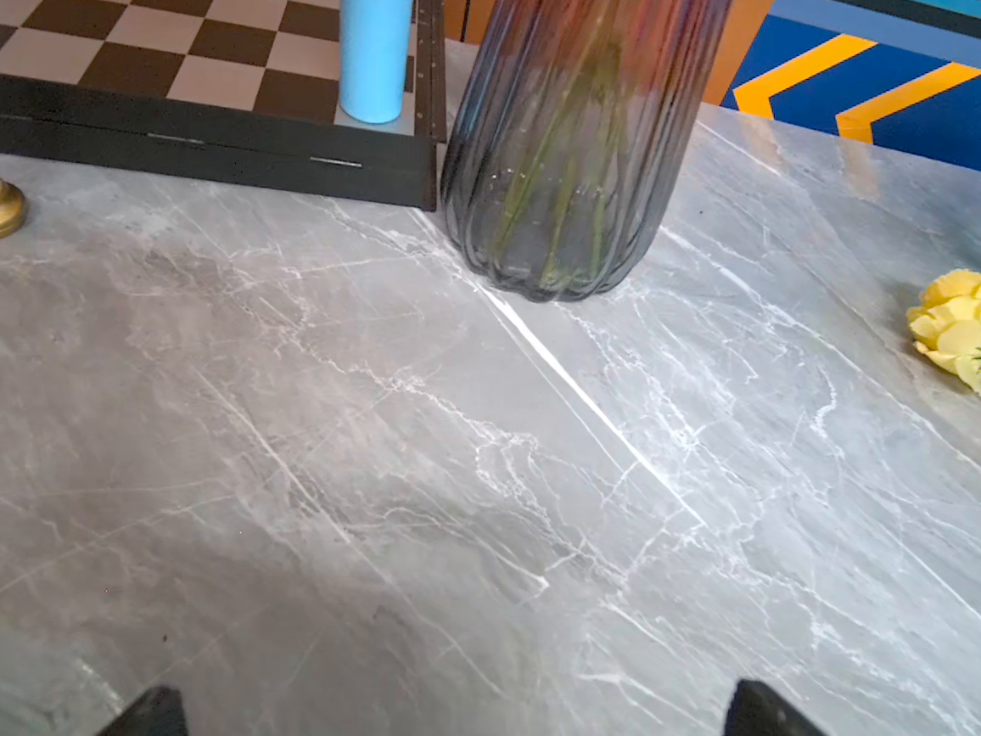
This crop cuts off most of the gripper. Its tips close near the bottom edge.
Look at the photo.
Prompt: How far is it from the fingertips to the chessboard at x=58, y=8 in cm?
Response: 34.1

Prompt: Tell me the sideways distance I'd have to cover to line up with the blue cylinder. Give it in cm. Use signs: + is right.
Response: -3.4

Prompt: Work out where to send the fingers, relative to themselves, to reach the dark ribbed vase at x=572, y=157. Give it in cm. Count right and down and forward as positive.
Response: [+4.3, -6.5, +17.0]

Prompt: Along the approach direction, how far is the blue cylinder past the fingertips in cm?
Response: 21.0

